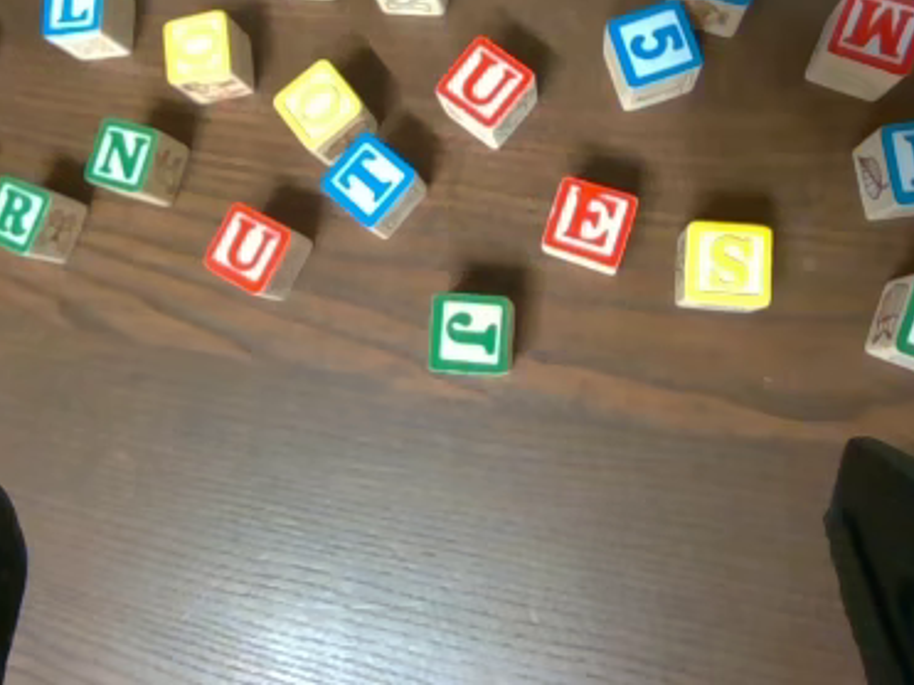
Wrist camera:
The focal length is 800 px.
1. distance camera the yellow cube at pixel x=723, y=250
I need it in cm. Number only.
29.4
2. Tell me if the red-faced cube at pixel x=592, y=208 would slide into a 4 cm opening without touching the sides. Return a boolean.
true
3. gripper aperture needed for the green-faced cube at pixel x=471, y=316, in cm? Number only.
3.1
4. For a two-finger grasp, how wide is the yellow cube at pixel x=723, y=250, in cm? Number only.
3.2
